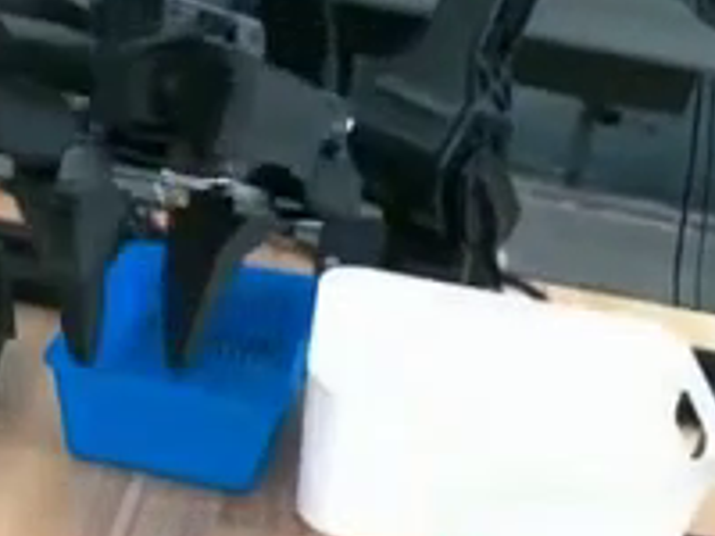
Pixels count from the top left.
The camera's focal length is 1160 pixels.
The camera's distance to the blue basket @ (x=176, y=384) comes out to fifty-three centimetres.
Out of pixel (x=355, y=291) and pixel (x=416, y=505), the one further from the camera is pixel (x=355, y=291).
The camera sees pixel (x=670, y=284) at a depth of three hundred nineteen centimetres.
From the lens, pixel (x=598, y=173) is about three hundred sixty-five centimetres away.
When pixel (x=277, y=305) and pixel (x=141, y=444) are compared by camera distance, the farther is pixel (x=277, y=305).
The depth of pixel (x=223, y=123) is forty-four centimetres.
